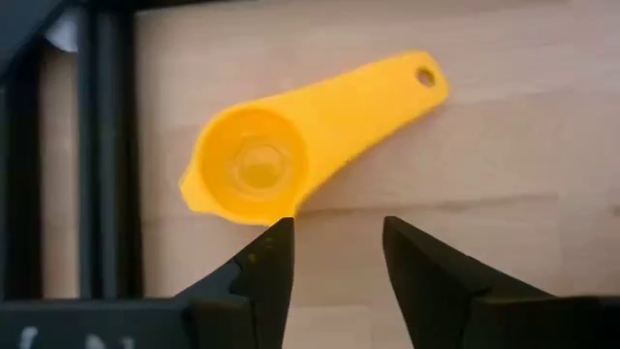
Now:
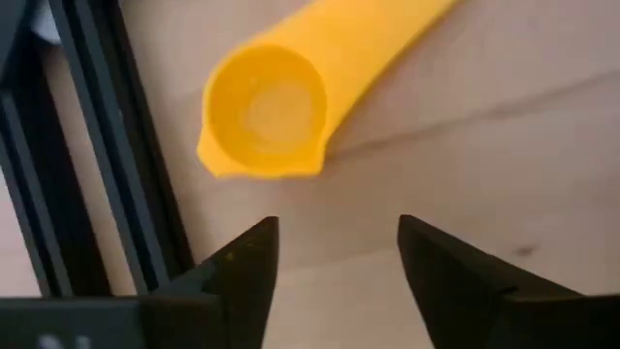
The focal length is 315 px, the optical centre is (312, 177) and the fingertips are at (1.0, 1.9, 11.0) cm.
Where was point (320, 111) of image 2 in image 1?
[300, 173]
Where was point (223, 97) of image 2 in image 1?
[216, 142]
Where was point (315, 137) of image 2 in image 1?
[292, 192]
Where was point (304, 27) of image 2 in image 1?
[300, 103]
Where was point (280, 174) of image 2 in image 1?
[253, 220]
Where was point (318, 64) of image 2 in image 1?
[306, 134]
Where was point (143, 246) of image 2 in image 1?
[99, 256]
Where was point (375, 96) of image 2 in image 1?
[347, 172]
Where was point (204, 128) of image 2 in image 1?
[193, 164]
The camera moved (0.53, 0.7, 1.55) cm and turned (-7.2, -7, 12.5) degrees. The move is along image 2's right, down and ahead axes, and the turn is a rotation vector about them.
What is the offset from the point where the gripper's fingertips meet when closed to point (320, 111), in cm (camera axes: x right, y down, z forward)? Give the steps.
Same point in image 1: (300, 173)
Lens distortion: small
With the camera's turn undone = (300, 173) rotated by (7.2, 7, -12.5) degrees = (333, 132)
Disparity in y = 132 - 111 = 21 px
Pixels from centre = 132 - 177 = -45 px
Depth = (focal length * move down - pixels from centre * move ahead) / disparity = (315 * 0.7 - (-45) * 1.55) / 21 = (220.5 - (-69.75)) / 21 = 290.25 / 21 = 13.8 cm
Right of the camera = (x - centre x) * depth / focal length = (320 - 312) * 13.8 / 315 = 0.4 cm
Down from the camera = (y - centre y) * depth / focal length = (111 - 177) * 13.8 / 315 = -2.9 cm
Offset = (right, down, depth) - fingertips = (0.4, -2.9, 13.8) - (1.0, 1.9, 11.0) = (-0.6, -4.8, 2.8) cm
Between the fingers? no
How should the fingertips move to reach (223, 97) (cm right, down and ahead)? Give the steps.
Same point in image 1: (216, 142)
Lens distortion: small
With the camera's turn undone = (216, 142) rotated by (7.2, 7, -12.5) degrees = (246, 121)
Disparity in y = 121 - 97 = 24 px
Pixels from centre = 121 - 177 = -56 px
Depth = (focal length * move down - pixels from centre * move ahead) / disparity = (315 * 0.7 - (-56) * 1.55) / 24 = (220.5 - (-86.8)) / 24 = 307.3 / 24 = 12.8 cm
Right of the camera = (x - centre x) * depth / focal length = (223 - 312) * 12.8 / 315 = -3.6 cm
Down from the camera = (y - centre y) * depth / focal length = (97 - 177) * 12.8 / 315 = -3.3 cm
Offset = (right, down, depth) - fingertips = (-3.6, -3.3, 12.8) - (1.0, 1.9, 11.0) = (-4.6, -5.2, 1.8) cm
Between the fingers? no
